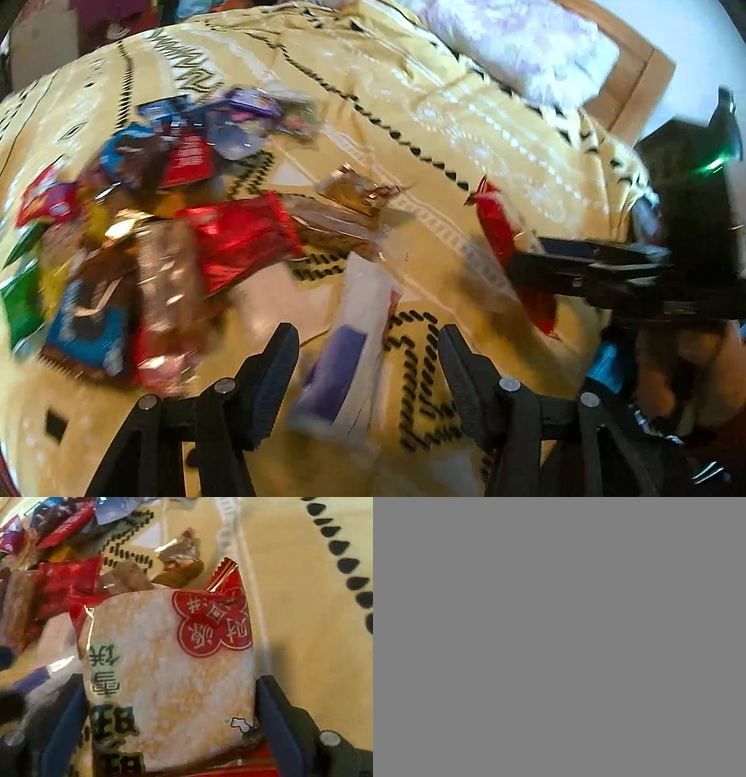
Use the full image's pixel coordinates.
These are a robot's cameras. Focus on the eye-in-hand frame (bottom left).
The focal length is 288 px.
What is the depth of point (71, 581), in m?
0.248
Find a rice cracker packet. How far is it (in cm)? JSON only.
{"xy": [168, 682], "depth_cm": 10.4}
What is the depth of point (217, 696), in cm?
10.4
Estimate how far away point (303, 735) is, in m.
0.073
